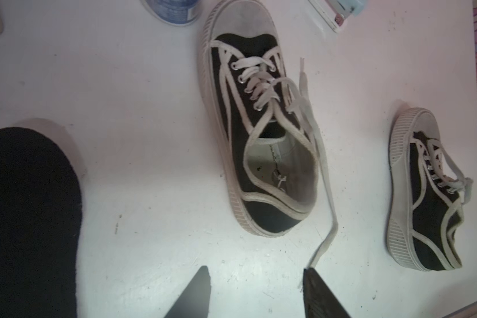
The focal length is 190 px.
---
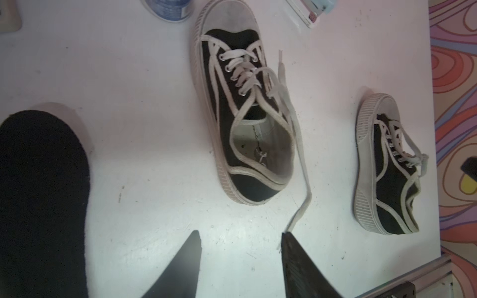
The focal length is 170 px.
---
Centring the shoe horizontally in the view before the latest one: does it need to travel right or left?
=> left
